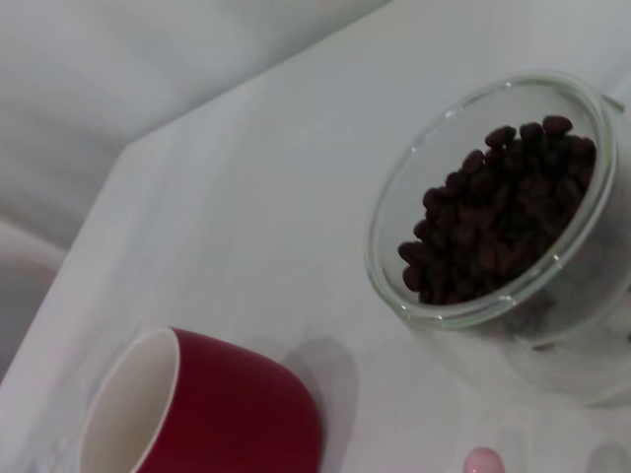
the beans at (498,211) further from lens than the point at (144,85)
No.
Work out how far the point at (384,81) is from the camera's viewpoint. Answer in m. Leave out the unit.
0.416
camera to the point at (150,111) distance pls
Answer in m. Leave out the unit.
0.768
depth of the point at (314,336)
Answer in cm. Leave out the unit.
33.5
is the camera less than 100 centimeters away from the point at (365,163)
Yes.
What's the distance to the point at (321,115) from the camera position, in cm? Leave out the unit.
46.1
